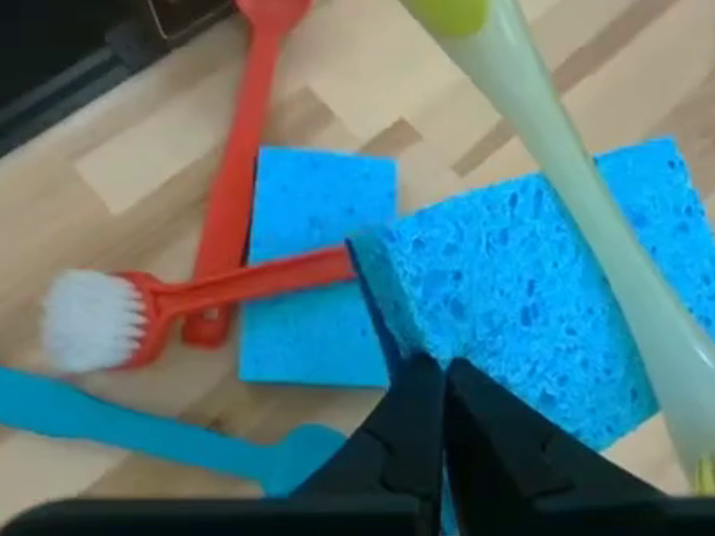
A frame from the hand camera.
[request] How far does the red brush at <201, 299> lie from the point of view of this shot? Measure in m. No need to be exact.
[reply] 0.23 m
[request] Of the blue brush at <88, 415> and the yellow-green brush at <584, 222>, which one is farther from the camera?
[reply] the blue brush
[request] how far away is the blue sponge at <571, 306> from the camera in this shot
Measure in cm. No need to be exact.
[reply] 12 cm
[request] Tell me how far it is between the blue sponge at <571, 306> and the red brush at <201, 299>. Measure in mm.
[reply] 154 mm
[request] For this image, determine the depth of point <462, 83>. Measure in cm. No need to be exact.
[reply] 32 cm
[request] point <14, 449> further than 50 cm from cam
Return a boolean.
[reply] false
